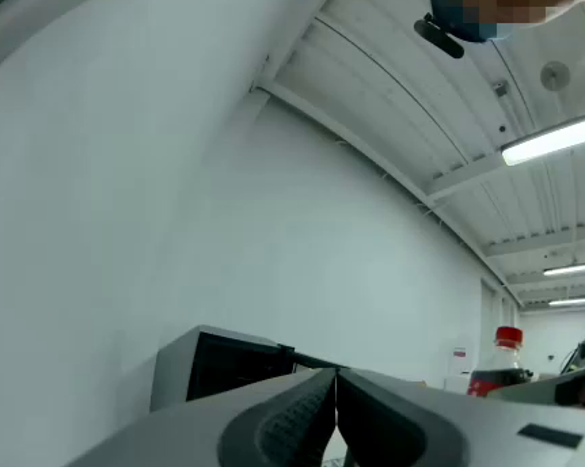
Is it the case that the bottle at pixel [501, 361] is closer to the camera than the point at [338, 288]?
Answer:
yes
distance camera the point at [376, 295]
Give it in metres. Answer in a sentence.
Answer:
The point at [376, 295] has a depth from the camera of 1.50 metres.
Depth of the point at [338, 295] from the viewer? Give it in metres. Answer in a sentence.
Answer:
The camera is separated from the point at [338, 295] by 1.37 metres.
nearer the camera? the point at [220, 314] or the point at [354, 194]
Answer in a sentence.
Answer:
In the comparison between the point at [220, 314] and the point at [354, 194], the closer to the camera is the point at [220, 314].
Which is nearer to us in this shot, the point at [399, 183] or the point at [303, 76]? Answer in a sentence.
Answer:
Looking at the point at [399, 183] and the point at [303, 76], the camera sits closer to the point at [303, 76].
